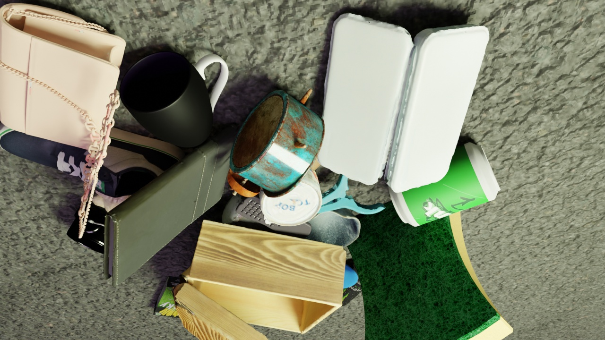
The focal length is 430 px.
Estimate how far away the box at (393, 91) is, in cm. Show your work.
Endpoints: (422, 30), (399, 192)
True span ≈ 19.1 cm
Apparent span = √((422 - 399)² + (192 - 30)²) = 164 px
Depth = focal length × true span / apparent span = 430 × 19.1 / 164 = 50.1 cm
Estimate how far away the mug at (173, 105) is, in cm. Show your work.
Endpoints: (119, 85), (225, 84)
True span ≈ 12.3 cm
Apparent span = √((225 - 119)² + (85 - 84)²) = 106 px
Depth = focal length × true span / apparent span = 430 × 12.3 / 106 = 49.9 cm
